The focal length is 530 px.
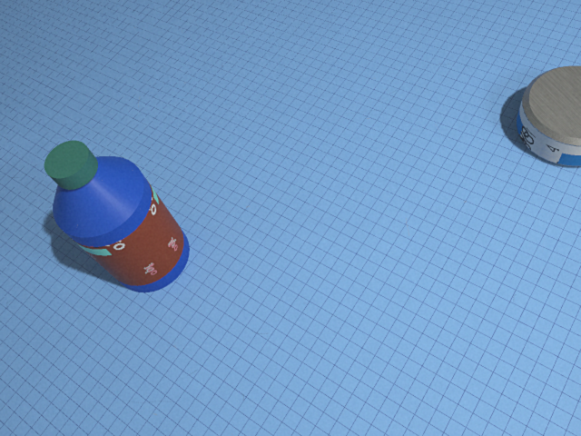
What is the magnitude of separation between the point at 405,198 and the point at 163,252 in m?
0.203

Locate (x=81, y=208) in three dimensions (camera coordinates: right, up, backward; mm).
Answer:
(-139, 6, -354)

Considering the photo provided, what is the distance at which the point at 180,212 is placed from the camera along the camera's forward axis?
18.97 inches

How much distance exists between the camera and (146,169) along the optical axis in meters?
0.513

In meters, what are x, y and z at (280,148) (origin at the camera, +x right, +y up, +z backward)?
(-0.010, 0.065, -0.499)

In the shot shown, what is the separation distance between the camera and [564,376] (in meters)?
0.361

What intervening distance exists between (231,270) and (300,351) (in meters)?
0.091

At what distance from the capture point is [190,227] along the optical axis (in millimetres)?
472

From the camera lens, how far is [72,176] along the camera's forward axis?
33.6 cm

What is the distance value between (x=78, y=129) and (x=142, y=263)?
224mm

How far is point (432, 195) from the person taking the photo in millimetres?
447

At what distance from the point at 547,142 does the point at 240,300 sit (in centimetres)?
27.6

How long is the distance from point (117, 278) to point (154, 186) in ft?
0.350

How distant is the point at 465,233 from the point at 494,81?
16.5cm

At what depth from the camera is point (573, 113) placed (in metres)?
0.423

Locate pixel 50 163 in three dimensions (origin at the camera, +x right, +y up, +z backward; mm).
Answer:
(-154, 35, -342)

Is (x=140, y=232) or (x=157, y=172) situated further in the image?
(x=157, y=172)

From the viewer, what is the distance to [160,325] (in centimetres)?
42.9

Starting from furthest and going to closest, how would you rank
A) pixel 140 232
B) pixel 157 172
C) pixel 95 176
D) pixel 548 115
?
pixel 157 172 → pixel 548 115 → pixel 140 232 → pixel 95 176

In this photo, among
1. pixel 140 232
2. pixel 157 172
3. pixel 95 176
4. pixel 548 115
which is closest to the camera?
pixel 95 176

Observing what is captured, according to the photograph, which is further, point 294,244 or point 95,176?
point 294,244

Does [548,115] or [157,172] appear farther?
[157,172]

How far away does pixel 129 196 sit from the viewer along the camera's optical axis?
36.5 cm
